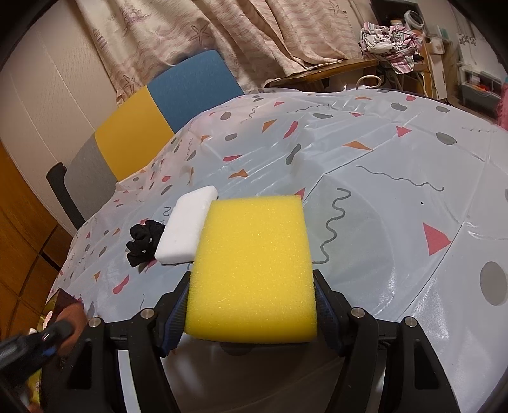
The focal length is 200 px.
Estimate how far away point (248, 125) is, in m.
0.368
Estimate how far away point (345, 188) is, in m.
0.147
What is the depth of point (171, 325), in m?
0.071
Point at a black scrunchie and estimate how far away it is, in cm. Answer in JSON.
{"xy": [143, 238], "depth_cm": 20.2}
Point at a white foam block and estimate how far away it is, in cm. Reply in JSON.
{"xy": [187, 229], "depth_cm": 19.4}
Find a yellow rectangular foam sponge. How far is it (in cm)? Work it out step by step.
Pixel: (254, 270)
Endpoints: (190, 272), (312, 268)
Span in the image = √((312 − 190)² + (272 − 268)²) = 122 px
Physical span ≈ 7.0 cm
Distance = focal length × physical span ÷ span in the image = 200 × 7.0 ÷ 122 = 11.5 cm
